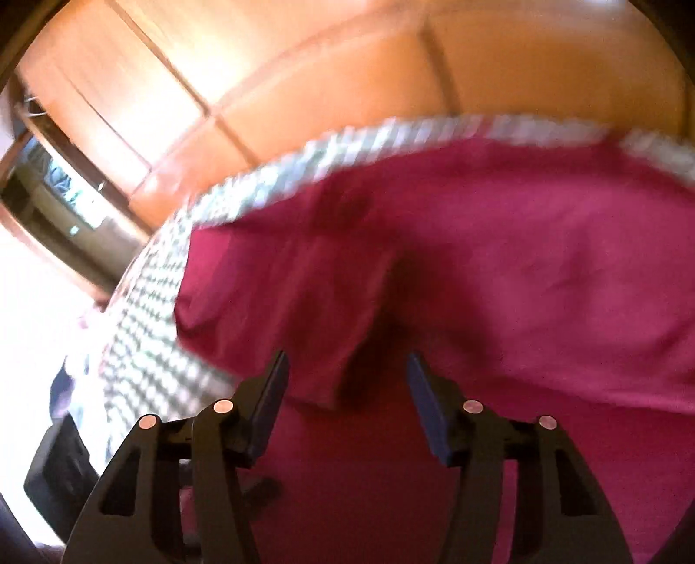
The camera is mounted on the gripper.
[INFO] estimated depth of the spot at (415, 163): 9 in
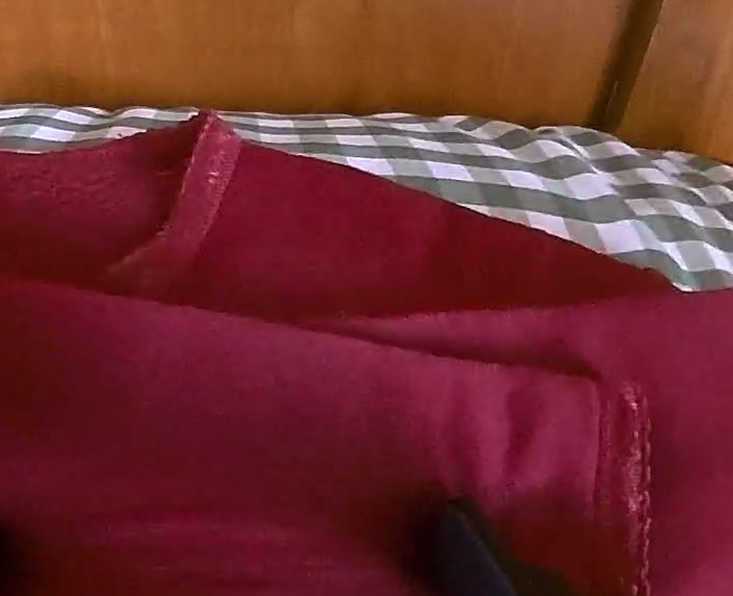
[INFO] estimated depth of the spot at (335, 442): 5 in
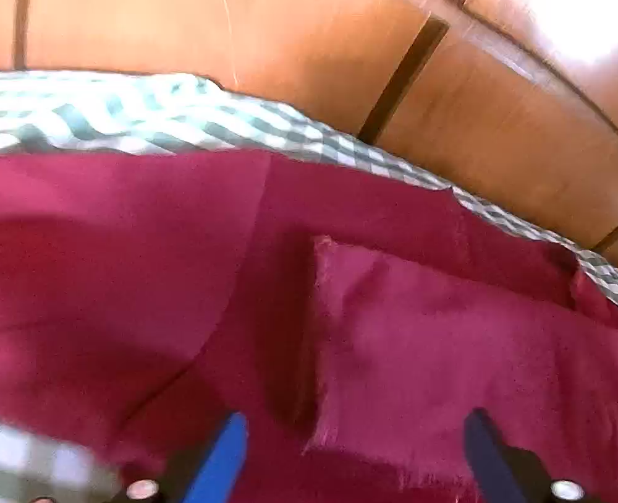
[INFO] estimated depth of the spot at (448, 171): 16 in
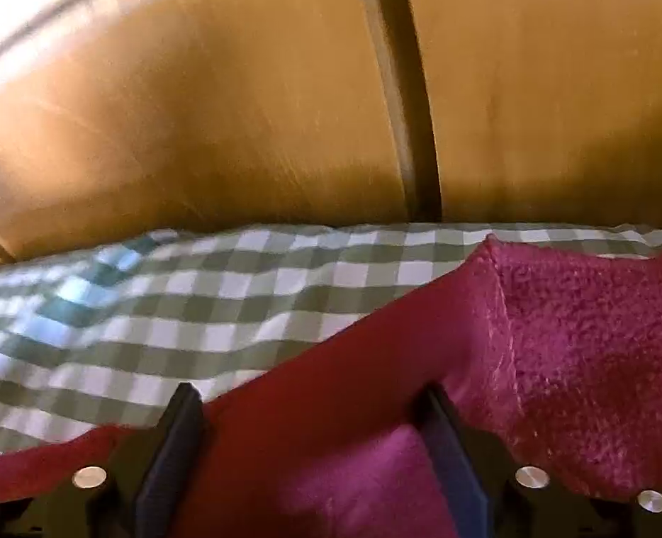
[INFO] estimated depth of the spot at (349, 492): 4 in
